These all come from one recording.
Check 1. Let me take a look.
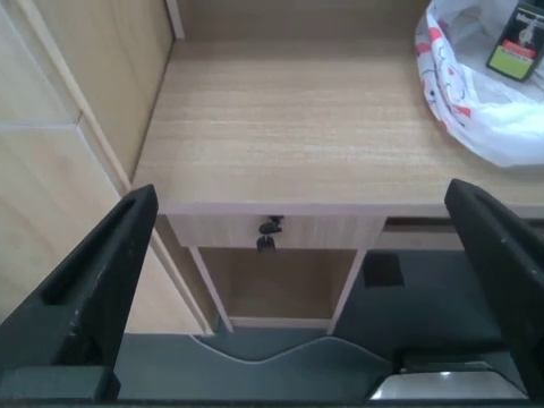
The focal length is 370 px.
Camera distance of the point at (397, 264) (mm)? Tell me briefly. Estimated at 1158 millimeters.
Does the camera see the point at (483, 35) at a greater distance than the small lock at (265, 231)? yes
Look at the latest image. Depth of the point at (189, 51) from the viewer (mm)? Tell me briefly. Estimated at 597 millimeters.
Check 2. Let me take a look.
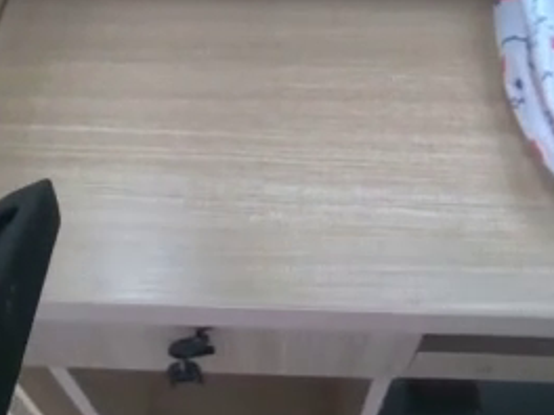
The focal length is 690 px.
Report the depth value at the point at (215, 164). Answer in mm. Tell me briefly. 454 millimeters or so.
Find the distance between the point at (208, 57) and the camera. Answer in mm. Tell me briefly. That's 511 millimeters.
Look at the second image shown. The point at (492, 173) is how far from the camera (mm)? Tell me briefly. Approximately 458 millimeters.
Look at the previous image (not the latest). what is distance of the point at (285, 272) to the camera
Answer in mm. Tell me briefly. Maybe 1014 millimeters.
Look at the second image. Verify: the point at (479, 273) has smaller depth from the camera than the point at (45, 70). yes
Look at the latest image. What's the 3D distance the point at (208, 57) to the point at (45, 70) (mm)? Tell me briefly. My estimate is 117 millimeters.
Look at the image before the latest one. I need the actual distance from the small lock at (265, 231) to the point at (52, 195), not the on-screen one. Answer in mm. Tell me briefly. That's roughly 262 millimeters.
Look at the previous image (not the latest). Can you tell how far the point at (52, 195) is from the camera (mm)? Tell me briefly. It's 448 millimeters away.
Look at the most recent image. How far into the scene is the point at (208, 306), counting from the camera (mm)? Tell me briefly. The camera is 395 millimeters from the point at (208, 306).
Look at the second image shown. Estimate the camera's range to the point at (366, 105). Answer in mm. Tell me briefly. The camera is 488 millimeters from the point at (366, 105).
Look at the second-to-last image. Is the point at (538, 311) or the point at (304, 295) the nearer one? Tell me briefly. The closer one is the point at (538, 311).
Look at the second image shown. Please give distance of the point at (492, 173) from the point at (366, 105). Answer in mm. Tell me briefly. Around 96 millimeters.
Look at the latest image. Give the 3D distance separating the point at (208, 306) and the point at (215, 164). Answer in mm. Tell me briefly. About 103 millimeters, straight-line.
